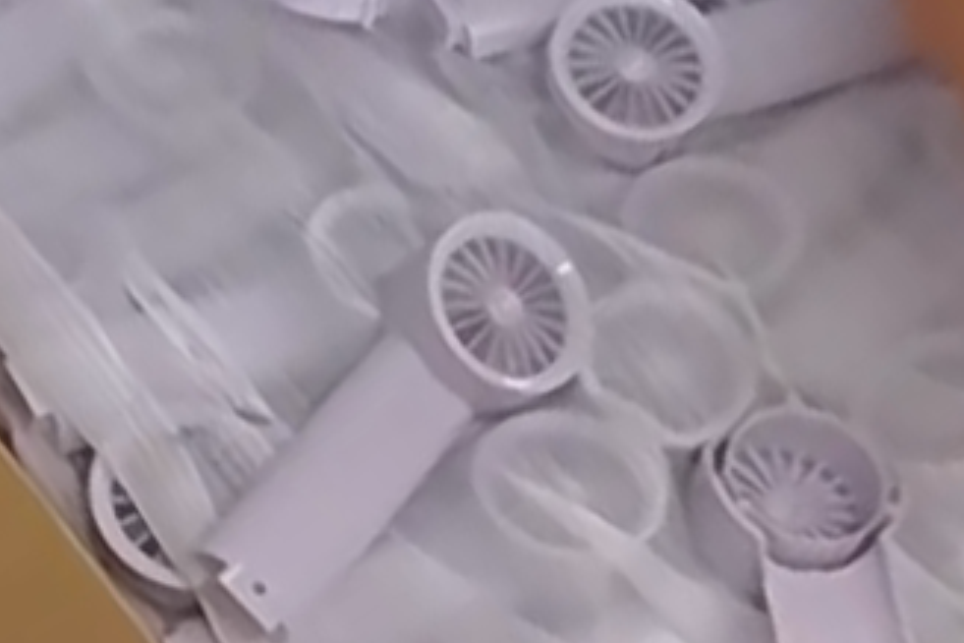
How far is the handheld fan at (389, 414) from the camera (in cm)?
58.1
